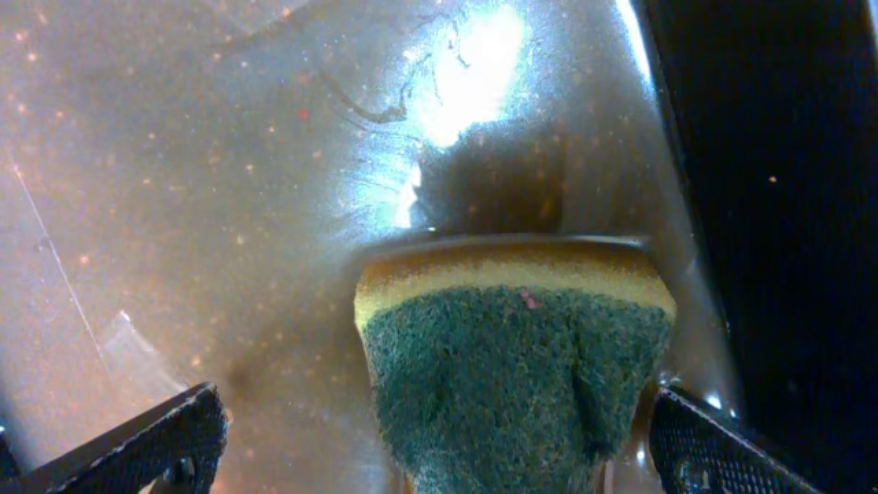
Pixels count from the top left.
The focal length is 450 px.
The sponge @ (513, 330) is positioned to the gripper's right.
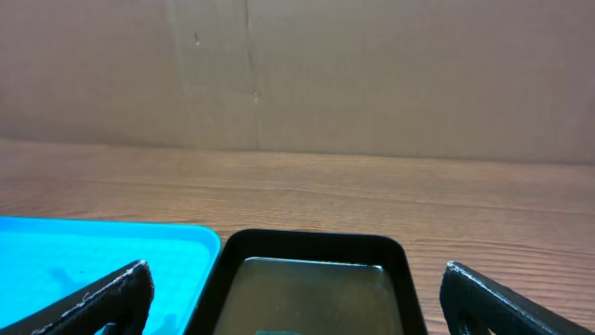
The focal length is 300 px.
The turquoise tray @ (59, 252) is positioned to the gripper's left.
